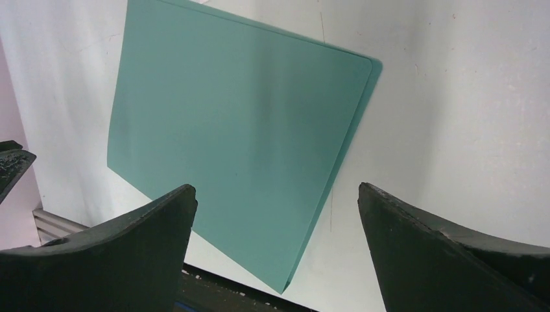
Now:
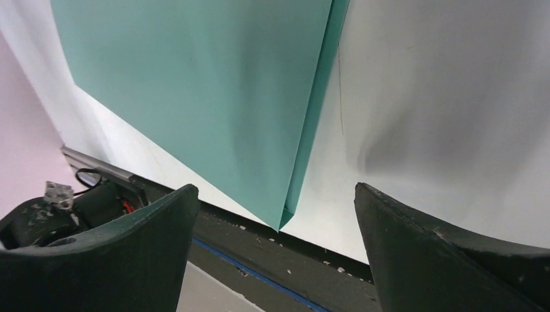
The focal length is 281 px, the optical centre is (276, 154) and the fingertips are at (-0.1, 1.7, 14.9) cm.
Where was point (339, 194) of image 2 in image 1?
[325, 268]
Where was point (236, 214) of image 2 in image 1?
[238, 283]
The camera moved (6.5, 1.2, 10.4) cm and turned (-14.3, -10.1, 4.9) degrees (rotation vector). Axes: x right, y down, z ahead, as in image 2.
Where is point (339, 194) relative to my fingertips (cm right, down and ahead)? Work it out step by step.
Match in image 1: (325, 268)
Lens distortion: small
Corrected for the turn = (325, 268) rotated by (14.3, 10.1, -4.9) degrees = (380, 189)
Disparity in x = 380 - 339 = 41 px
Pixels from centre = 380 - 276 = 104 px
Depth = (focal length * move right - pixels from centre * move ahead) / disparity = (281 * 6.5 - 104 * 10.4) / 41 = (1826.5 - 1081.6) / 41 = 744.9 / 41 = 18.2 cm
Right of the camera = (x - centre x) * depth / focal length = (339 - 276) * 18.2 / 281 = 4.1 cm
Down from the camera = (y - centre y) * depth / focal length = (194 - 154) * 18.2 / 281 = 2.6 cm
From the fingertips = (right, down, depth) - fingertips = (4.1, 2.6, 18.2) - (-0.1, 1.7, 14.9) = (4.2, 0.9, 3.3) cm
Between the fingers? no
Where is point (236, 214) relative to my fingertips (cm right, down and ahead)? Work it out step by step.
Match in image 1: (238, 283)
Lens distortion: small
Corrected for the turn = (238, 283) rotated by (14.3, 10.1, -4.9) degrees = (296, 205)
Disparity in x = 296 - 236 = 60 px
Pixels from centre = 296 - 276 = 20 px
Depth = (focal length * move right - pixels from centre * move ahead) / disparity = (281 * 6.5 - 20 * 10.4) / 60 = (1826.5 - 208) / 60 = 1618.5 / 60 = 27.0 cm
Right of the camera = (x - centre x) * depth / focal length = (236 - 276) * 27.0 / 281 = -3.8 cm
Down from the camera = (y - centre y) * depth / focal length = (214 - 154) * 27.0 / 281 = 5.8 cm
From the fingertips = (right, down, depth) - fingertips = (-3.8, 5.8, 27.0) - (-0.1, 1.7, 14.9) = (-3.7, 4.1, 12.1) cm
Between the fingers? no
